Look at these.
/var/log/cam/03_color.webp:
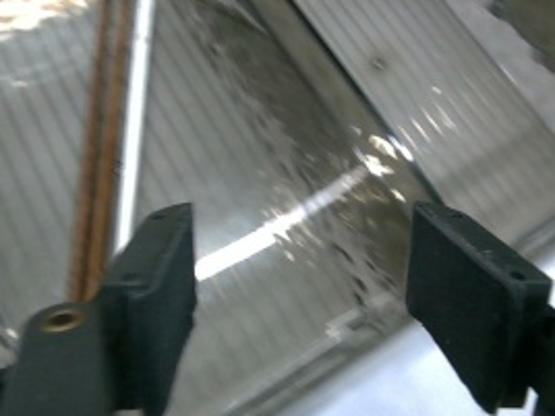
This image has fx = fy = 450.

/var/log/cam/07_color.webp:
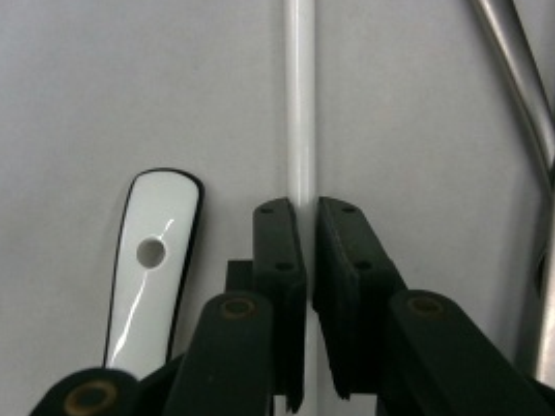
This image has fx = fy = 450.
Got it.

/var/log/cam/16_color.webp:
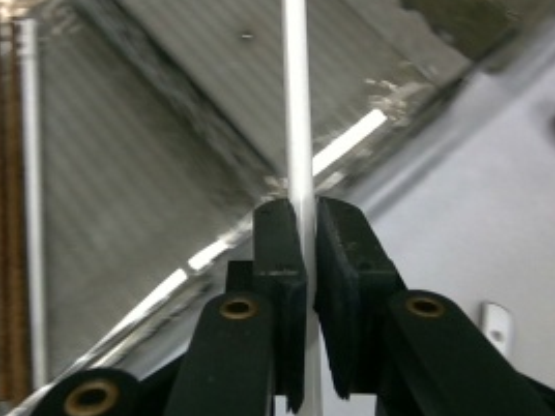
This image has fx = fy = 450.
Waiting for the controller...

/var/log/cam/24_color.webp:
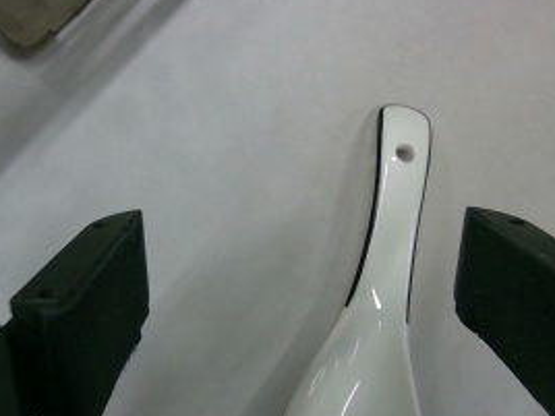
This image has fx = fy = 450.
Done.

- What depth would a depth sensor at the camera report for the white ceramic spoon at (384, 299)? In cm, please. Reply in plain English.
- I'd estimate 13.2 cm.
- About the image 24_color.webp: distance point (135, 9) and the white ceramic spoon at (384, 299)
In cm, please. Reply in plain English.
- My estimate is 12.4 cm.
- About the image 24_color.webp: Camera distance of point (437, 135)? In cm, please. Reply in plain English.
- About 15.2 cm from the camera.
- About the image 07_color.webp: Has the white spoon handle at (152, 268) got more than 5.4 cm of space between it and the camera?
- yes
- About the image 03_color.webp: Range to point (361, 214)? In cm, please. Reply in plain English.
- I'd say 24.0 cm.
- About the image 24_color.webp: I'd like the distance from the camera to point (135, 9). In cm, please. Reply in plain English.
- I'd estimate 15.0 cm.
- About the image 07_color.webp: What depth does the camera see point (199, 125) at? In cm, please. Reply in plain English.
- Approximately 11.0 cm.
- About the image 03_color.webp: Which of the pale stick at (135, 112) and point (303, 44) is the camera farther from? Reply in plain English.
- The pale stick at (135, 112) is further.
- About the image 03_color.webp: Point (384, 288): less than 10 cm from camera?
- no
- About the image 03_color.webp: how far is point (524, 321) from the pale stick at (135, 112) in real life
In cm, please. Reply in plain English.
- Roughly 21.7 cm in a straight line.
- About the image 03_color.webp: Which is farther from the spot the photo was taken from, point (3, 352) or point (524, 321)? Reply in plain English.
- I think point (3, 352).
